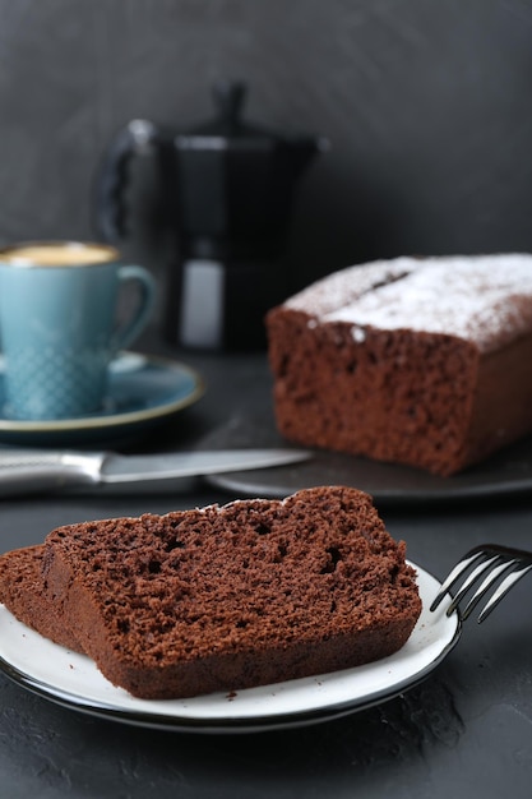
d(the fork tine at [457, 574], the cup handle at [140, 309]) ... 348 millimetres
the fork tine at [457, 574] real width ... 4 millimetres
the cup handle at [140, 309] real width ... 22 millimetres
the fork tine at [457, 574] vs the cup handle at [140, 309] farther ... The cup handle
